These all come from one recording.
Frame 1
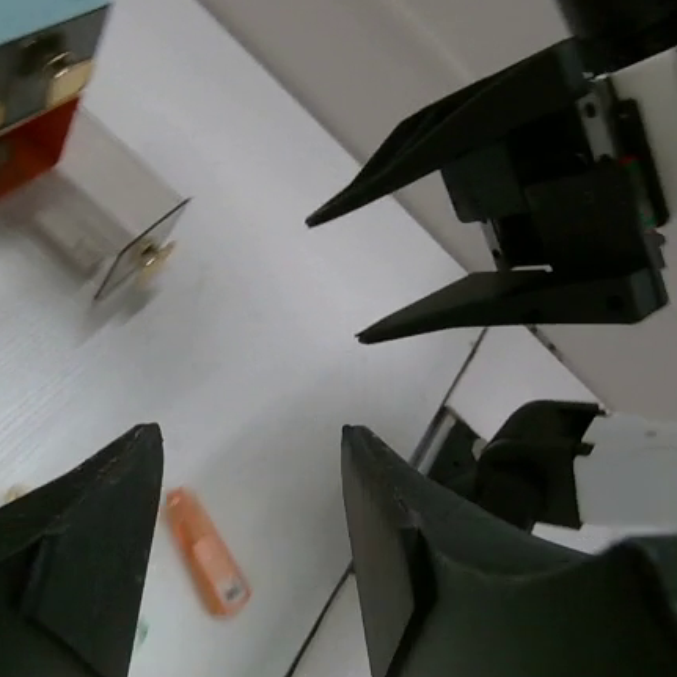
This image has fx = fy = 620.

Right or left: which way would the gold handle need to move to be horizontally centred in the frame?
right
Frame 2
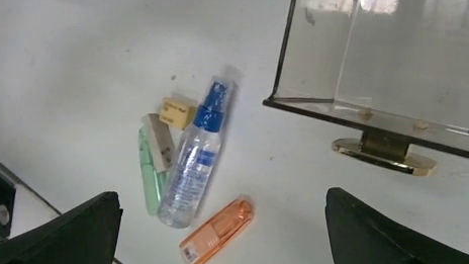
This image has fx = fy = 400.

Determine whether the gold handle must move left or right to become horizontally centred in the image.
left
